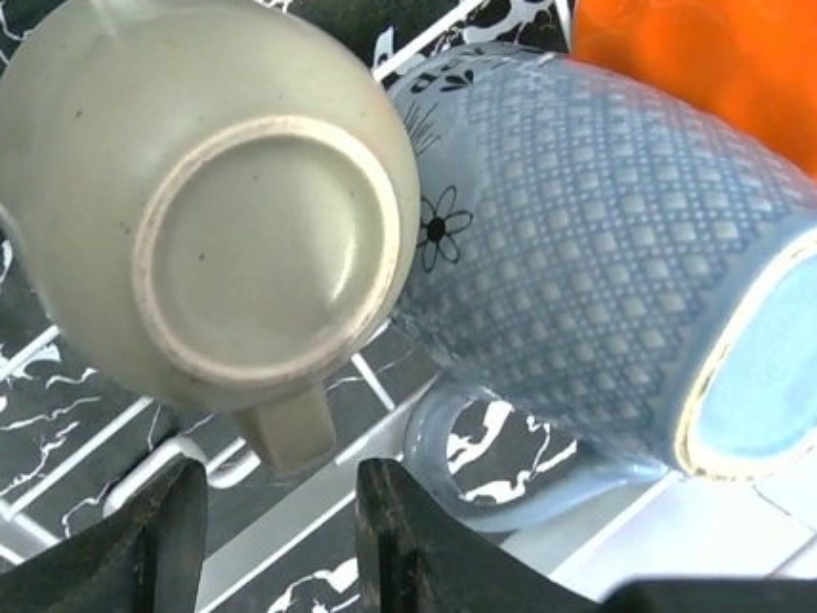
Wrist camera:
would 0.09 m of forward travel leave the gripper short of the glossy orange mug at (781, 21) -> no
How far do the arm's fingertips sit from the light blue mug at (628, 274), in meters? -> 0.074 m away.
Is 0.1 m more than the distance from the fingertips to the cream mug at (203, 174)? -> yes
